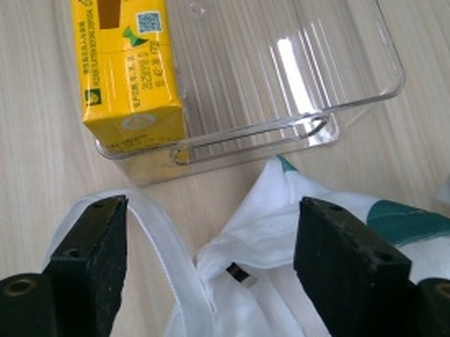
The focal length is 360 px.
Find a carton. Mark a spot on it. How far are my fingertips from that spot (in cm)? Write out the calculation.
Where the fingertips would meet: pixel (205, 215), depth ≈ 11.2 cm
Carton: pixel (129, 69), depth ≈ 14.1 cm
Ahead = object depth − fingertip depth = 14.1 − 11.2 = 2.9 cm
Right of the fingertips ≈ -2.8 cm
Down from the fingertips ≈ -5.7 cm
Total distance = √(ahead² + right² + down²) = √(2.9² + (-2.8)² + (-5.7)²) = 7.0 cm
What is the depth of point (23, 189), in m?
0.25
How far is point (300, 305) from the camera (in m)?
0.21
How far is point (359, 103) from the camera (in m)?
0.17
